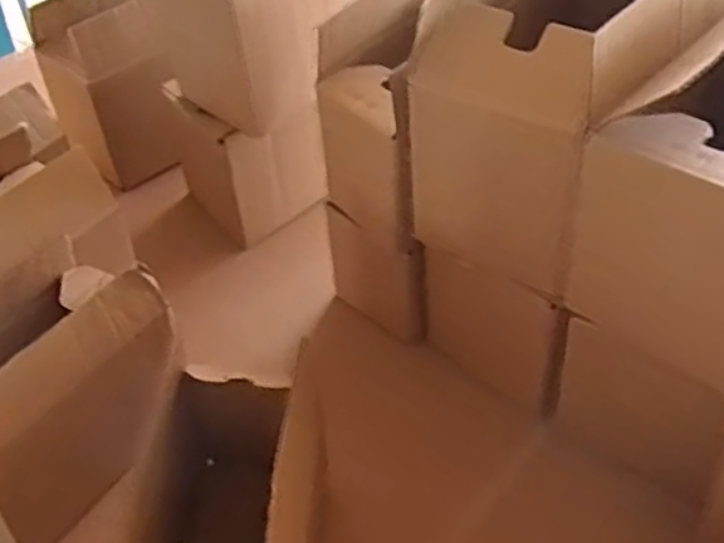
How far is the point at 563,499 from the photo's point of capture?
72.1 centimetres

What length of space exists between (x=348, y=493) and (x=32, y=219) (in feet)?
1.19

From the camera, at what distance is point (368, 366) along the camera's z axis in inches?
30.62

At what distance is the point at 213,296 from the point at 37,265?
0.674 ft

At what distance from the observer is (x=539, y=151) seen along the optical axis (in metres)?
0.58

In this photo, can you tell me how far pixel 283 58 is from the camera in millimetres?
779

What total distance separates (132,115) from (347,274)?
0.35 metres

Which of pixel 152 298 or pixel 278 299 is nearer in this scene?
pixel 152 298

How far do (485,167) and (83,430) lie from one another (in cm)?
37.6

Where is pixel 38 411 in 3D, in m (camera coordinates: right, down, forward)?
(-0.243, 0.105, 0.593)

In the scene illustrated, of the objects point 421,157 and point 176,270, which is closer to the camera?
point 421,157

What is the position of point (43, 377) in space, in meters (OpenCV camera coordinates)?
(-0.237, 0.079, 0.586)

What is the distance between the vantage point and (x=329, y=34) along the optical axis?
0.66 m

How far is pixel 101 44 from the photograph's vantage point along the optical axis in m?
0.88

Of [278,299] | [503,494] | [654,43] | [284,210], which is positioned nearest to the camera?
[654,43]

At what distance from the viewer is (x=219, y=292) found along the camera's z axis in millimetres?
836

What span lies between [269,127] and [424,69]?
285mm

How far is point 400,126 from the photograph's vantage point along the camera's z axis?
0.60 m

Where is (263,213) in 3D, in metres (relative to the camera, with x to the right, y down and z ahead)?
(-0.112, -0.066, 0.904)

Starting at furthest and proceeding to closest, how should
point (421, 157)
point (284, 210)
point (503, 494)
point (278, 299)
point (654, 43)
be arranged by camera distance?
point (284, 210)
point (278, 299)
point (503, 494)
point (421, 157)
point (654, 43)

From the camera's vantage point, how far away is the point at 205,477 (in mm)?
730

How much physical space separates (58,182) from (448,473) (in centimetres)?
42.8
